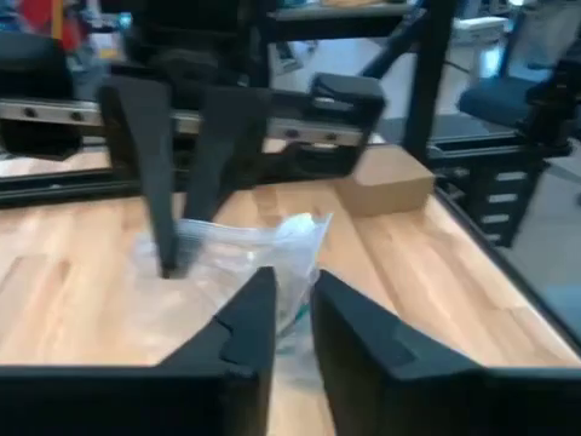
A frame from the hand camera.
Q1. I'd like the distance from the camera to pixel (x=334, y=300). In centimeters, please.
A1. Around 8.4 cm.

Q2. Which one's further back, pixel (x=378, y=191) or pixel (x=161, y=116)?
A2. It's pixel (x=378, y=191).

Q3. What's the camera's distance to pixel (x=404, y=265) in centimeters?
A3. Depth: 47.1 cm.

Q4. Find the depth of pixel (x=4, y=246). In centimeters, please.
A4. Roughly 49.6 cm.

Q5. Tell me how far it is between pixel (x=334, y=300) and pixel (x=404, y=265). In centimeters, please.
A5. Roughly 40.8 cm.

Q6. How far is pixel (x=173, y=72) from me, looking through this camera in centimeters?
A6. Depth: 17.6 cm.

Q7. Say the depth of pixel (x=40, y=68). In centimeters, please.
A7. Depth: 16.1 cm.

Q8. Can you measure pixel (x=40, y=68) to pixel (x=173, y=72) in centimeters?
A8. Estimated: 5.7 cm.

